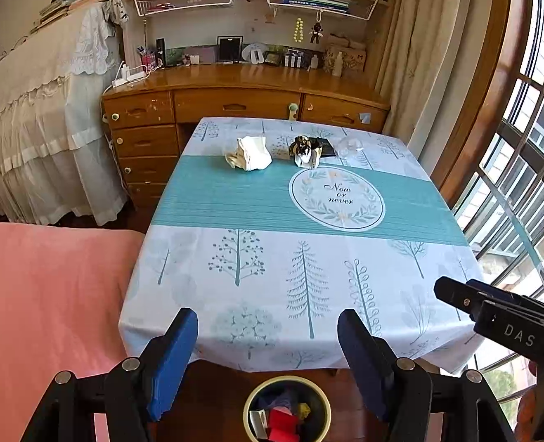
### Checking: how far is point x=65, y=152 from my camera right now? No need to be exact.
903 millimetres.

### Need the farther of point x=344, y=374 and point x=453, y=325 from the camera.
Point x=344, y=374.

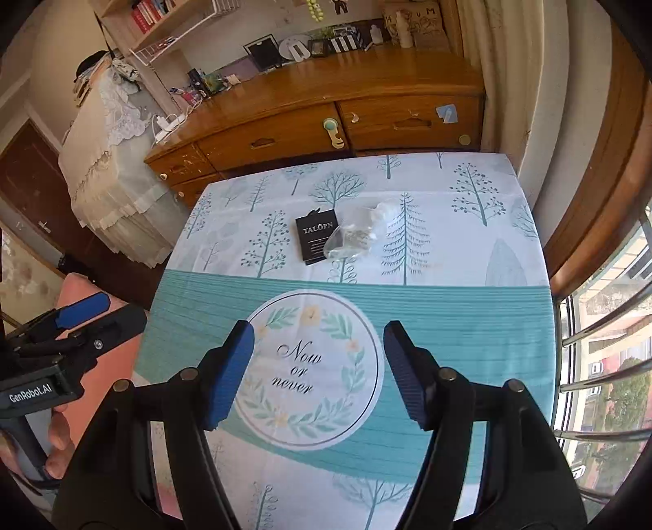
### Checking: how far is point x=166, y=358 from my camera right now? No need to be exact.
354 millimetres.

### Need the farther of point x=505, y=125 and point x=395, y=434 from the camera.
Point x=505, y=125.

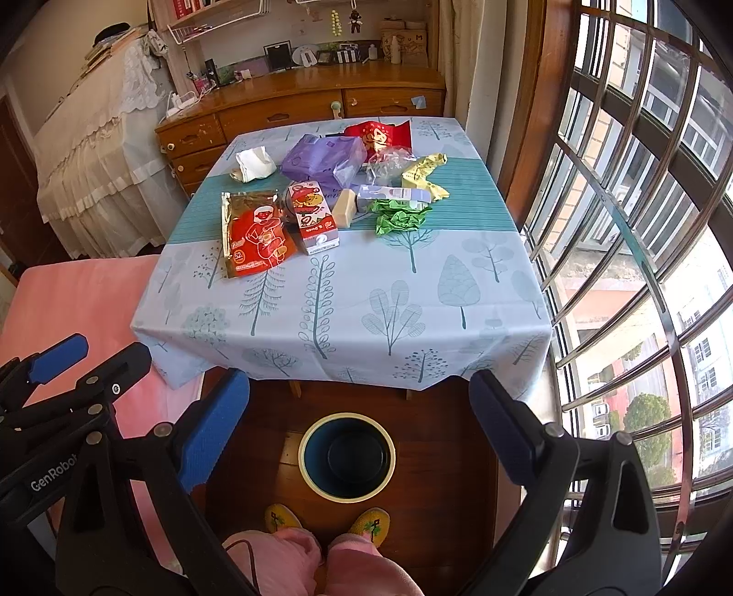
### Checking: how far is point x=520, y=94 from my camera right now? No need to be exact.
526 millimetres.

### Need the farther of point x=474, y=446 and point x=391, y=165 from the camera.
Point x=474, y=446.

